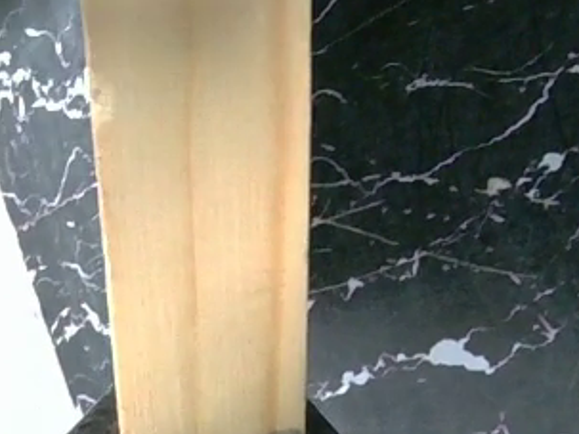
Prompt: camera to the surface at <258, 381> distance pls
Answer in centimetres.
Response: 8.6 cm.

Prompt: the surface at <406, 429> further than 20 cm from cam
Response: Yep.

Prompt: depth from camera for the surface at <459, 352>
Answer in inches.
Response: 12.2 in.

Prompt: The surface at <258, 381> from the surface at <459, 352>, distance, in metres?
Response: 0.236 m.

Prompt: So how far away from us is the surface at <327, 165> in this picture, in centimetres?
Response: 33.8 cm.

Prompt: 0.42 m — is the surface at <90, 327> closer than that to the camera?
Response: Nope.

